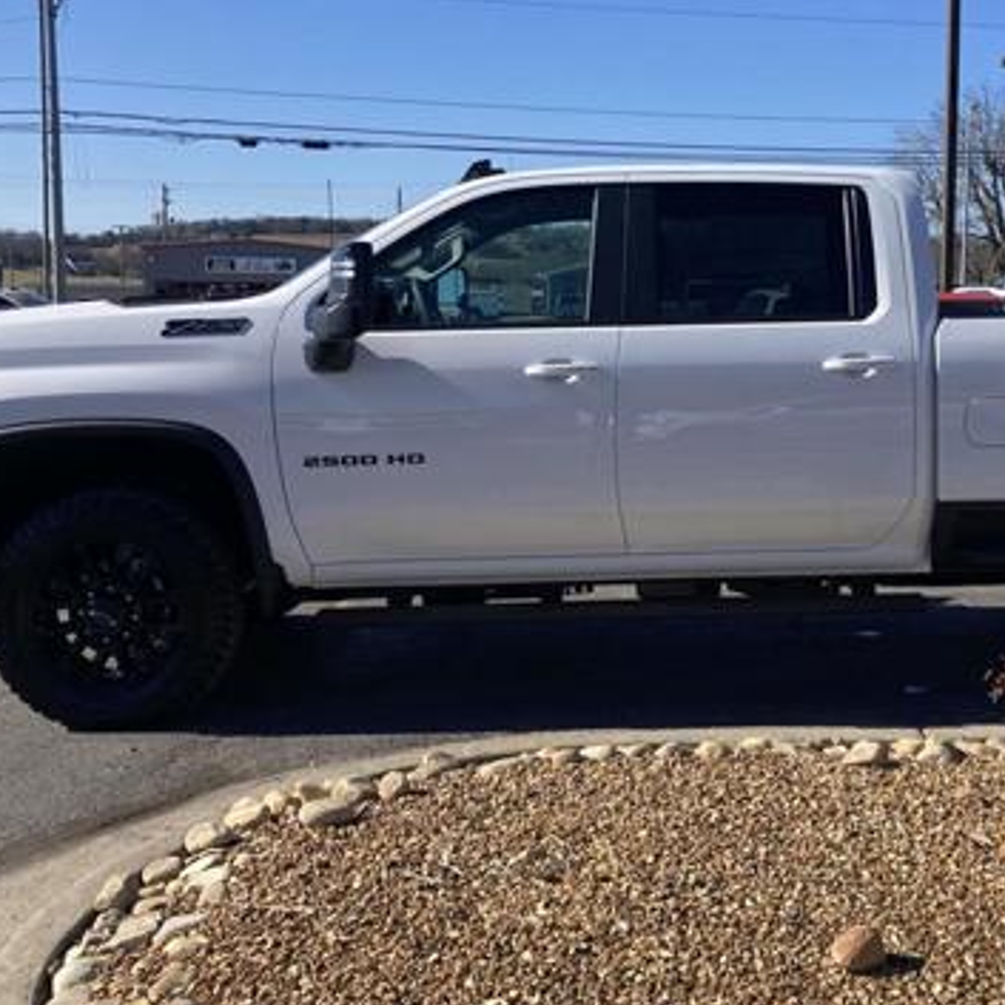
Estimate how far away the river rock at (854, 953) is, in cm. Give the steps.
Edge pixels: (828, 950), (888, 950)
Physical size ≈ 13.3 cm
Size in the image = 888 - 828 = 60 px
Focal length ≈ 1400 px
Distance from the camera = focal length × physical size / size in the image = 1400 × 13.3 / 60 = 310.3 cm
